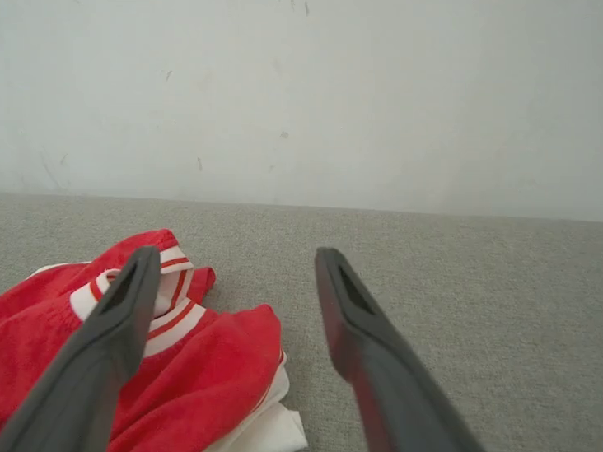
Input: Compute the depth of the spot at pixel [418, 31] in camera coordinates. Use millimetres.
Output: About 469 mm.
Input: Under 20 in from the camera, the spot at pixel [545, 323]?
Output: Yes.
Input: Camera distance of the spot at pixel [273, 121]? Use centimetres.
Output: About 53.7 cm.
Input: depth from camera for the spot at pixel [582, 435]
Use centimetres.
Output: About 24.1 cm.
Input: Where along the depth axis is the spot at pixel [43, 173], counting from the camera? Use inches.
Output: About 24.2 in.
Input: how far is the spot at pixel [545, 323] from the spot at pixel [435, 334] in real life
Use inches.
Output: About 3.3 in.
